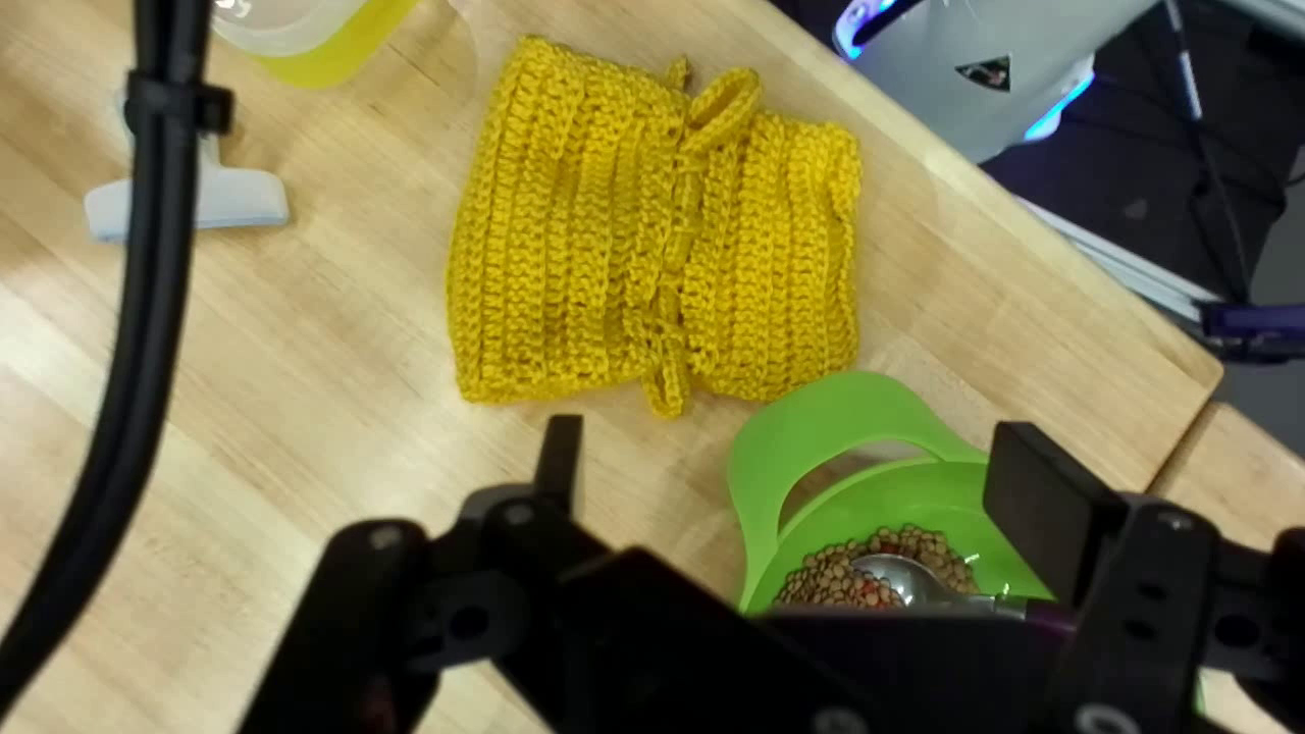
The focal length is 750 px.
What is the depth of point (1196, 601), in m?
0.089
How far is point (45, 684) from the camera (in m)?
0.341
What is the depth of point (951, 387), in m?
0.387
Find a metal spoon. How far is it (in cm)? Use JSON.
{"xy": [922, 589], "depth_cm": 36.0}
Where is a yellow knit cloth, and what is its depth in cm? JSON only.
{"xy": [649, 258], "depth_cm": 34.9}
